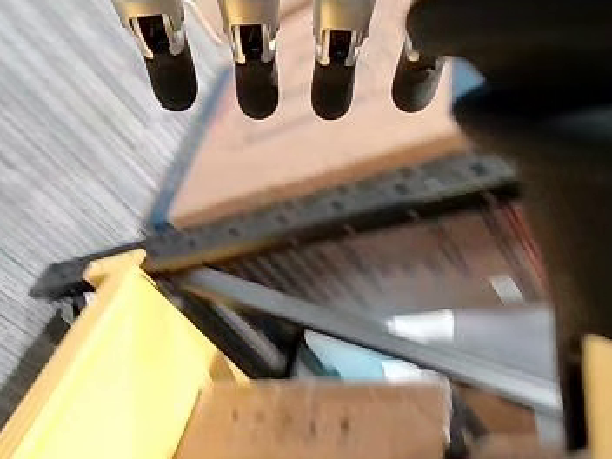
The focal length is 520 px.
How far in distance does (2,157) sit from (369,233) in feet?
1.609

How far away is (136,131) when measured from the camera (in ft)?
2.661

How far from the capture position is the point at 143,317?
525mm

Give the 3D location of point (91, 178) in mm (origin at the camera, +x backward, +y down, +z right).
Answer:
(-729, -73, -303)

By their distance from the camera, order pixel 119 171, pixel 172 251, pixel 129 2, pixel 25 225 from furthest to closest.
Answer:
pixel 119 171 → pixel 25 225 → pixel 172 251 → pixel 129 2

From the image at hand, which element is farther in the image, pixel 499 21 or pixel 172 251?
pixel 172 251

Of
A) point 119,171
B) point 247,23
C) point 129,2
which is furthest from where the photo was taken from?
point 119,171

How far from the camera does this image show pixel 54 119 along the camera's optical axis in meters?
0.704

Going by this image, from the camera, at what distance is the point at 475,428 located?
41.1cm

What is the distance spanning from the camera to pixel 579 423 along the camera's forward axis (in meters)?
0.069

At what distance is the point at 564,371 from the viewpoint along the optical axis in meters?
0.069

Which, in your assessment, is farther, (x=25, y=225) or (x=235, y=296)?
(x=25, y=225)

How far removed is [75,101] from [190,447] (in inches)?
19.70

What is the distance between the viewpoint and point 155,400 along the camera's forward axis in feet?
1.696

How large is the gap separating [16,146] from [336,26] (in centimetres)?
63.4

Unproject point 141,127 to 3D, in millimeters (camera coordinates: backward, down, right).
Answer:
(-819, -163, -261)

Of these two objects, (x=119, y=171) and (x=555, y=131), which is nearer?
(x=555, y=131)

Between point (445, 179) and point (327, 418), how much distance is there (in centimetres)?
22.4

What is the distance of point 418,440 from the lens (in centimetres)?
40.0

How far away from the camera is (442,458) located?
38.3 centimetres

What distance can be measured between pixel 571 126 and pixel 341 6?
100 mm

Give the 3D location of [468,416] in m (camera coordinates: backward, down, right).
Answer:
(-0.418, 0.142, 0.124)

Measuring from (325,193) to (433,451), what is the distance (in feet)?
0.685
